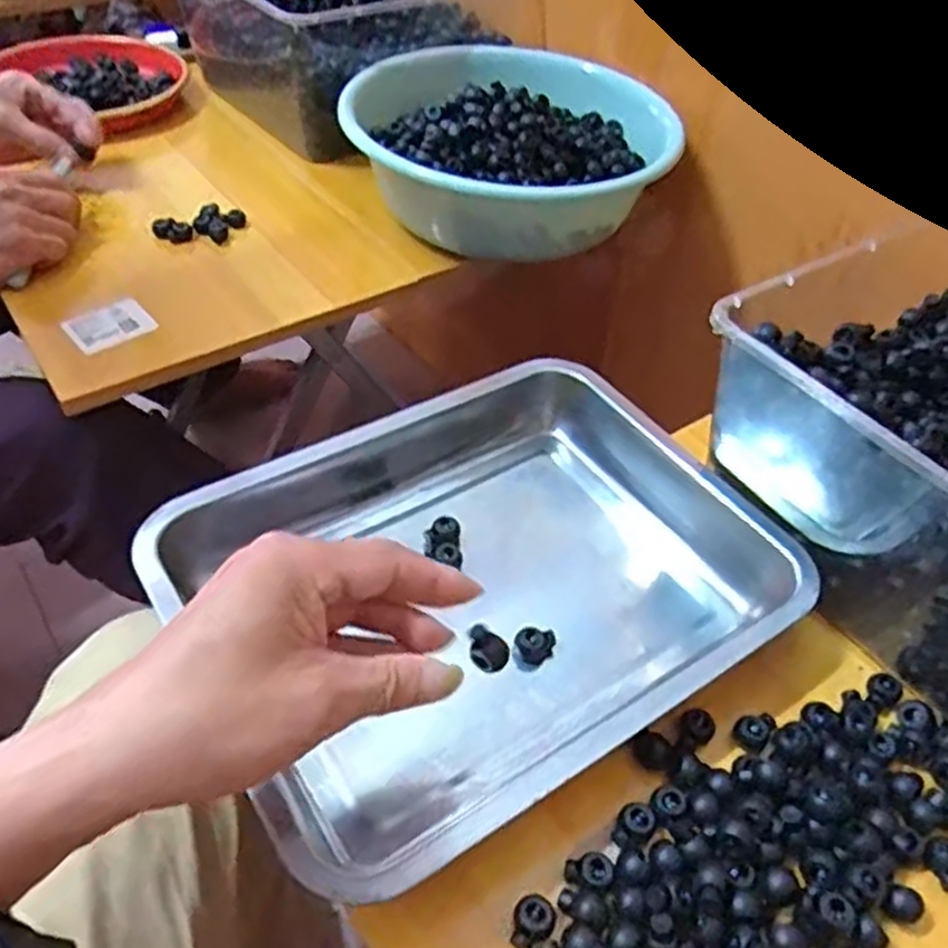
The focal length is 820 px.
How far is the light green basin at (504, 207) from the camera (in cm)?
76.0
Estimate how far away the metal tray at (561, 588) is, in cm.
46.4
